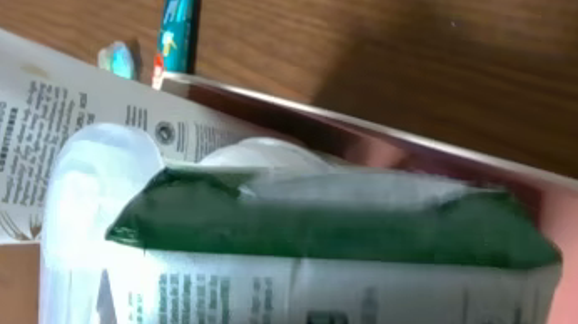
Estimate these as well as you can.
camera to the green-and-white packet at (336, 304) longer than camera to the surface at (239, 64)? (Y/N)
N

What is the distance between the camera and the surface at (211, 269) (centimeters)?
6.5

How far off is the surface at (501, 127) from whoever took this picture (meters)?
0.224

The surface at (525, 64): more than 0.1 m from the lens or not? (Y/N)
Y

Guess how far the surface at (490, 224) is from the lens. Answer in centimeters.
6.5

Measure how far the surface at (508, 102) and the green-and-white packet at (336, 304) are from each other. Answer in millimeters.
186

